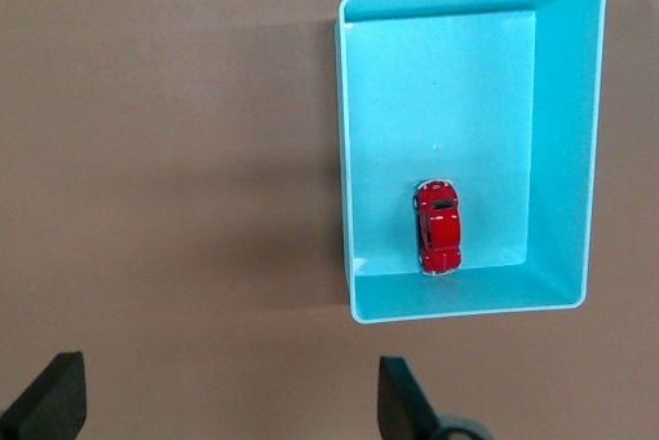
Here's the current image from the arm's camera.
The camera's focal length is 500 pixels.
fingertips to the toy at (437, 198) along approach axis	39.5 cm
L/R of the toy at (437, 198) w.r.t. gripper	right
